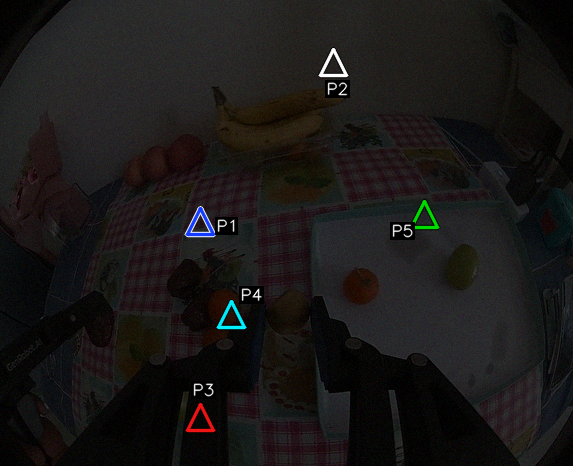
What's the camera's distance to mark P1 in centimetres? 30.9 centimetres
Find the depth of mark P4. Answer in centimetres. 21.0 centimetres
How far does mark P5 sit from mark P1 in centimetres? 30.8 centimetres
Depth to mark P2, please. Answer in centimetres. 29.6 centimetres
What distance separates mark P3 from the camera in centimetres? 4.1 centimetres
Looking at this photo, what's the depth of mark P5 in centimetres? 22.8 centimetres
